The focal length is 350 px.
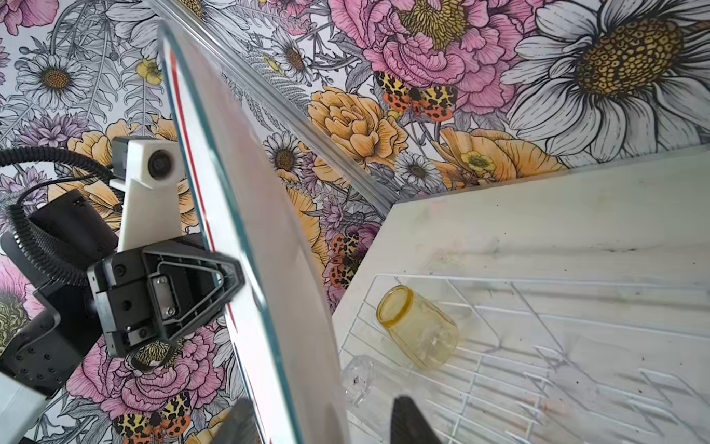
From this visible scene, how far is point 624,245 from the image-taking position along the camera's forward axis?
16.97 inches

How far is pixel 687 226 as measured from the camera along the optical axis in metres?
0.395

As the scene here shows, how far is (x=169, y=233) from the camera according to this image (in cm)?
26.8

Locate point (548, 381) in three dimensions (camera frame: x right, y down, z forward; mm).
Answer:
(207, 161, 403)

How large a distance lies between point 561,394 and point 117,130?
35.01 inches

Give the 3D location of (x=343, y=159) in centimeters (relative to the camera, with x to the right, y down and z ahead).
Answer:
(-3.7, -15.8, 94.8)

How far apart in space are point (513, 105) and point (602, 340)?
12.48 inches

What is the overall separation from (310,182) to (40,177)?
1.937 feet

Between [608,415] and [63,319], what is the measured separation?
0.497 m

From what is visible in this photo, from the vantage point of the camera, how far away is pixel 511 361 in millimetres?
445

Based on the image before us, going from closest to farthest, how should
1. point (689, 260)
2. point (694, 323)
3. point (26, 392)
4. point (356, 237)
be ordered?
1. point (26, 392)
2. point (694, 323)
3. point (689, 260)
4. point (356, 237)

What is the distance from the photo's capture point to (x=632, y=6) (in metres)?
0.374

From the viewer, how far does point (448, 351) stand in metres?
0.488

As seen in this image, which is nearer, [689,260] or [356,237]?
[689,260]

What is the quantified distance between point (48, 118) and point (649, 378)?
40.06 inches

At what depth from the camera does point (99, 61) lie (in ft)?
2.339

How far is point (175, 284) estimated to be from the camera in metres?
0.234

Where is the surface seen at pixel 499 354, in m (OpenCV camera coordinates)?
(0.180, 0.158, 0.466)

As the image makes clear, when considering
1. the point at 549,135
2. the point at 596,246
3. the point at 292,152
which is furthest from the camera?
the point at 292,152

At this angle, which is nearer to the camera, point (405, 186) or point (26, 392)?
point (26, 392)

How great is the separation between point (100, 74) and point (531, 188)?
2.927 feet

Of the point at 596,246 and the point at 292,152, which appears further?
the point at 292,152

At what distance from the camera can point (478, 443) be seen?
419 mm
